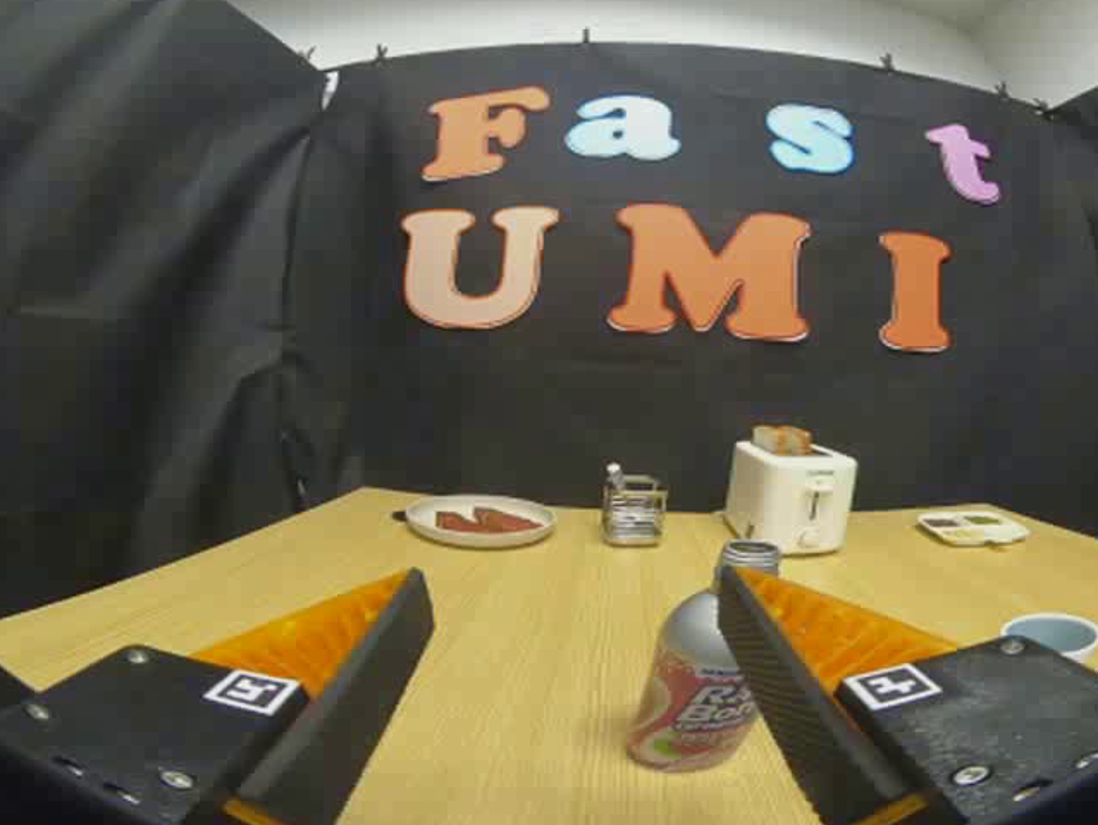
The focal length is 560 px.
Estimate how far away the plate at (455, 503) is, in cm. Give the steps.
True span: about 20.5 cm
Edges: (405, 521), (555, 521)
Span in pixels = 555 - 405 = 150 px
Distance from the camera = focal length * true span / span in pixels = 560 * 20.5 / 150 = 76.5 cm
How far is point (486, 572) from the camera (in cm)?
57.1
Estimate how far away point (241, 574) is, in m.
0.503
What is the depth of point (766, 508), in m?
0.609
